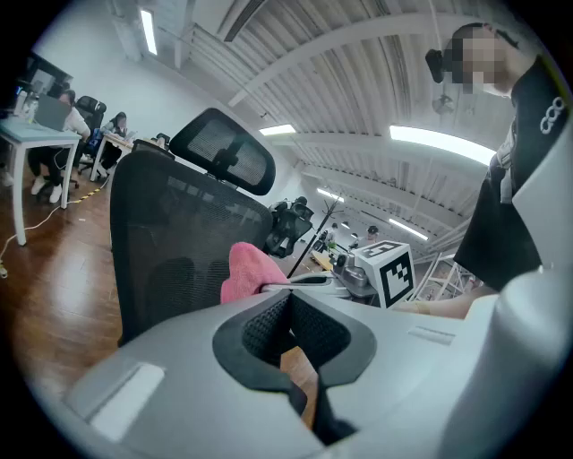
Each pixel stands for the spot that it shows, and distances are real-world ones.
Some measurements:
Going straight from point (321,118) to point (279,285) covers 299 cm.
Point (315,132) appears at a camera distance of 268 cm.
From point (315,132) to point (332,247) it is 257 cm.
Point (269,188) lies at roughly 50 cm from the camera.
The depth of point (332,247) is 204 cm.
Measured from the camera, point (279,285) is 15 cm away.
